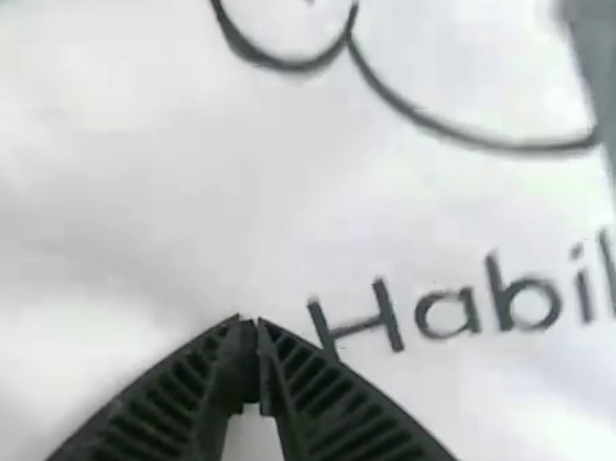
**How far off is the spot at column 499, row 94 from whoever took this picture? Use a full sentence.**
The spot at column 499, row 94 lies at roughly 0.146 meters from the camera.

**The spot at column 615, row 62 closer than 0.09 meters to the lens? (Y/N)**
N

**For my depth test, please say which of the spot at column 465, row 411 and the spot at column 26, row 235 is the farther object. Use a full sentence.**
Of the spot at column 465, row 411 and the spot at column 26, row 235, the more remote from the camera is the spot at column 465, row 411.

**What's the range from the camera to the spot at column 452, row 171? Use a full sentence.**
The depth of the spot at column 452, row 171 is 0.146 meters.

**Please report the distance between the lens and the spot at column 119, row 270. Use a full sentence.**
The spot at column 119, row 270 lies at roughly 0.127 meters from the camera.

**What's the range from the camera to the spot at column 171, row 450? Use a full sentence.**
The camera's distance to the spot at column 171, row 450 comes out to 0.093 meters.

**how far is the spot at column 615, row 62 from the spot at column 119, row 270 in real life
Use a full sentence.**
In the real scene, the spot at column 119, row 270 and the spot at column 615, row 62 are separated by 0.125 meters, point to point.

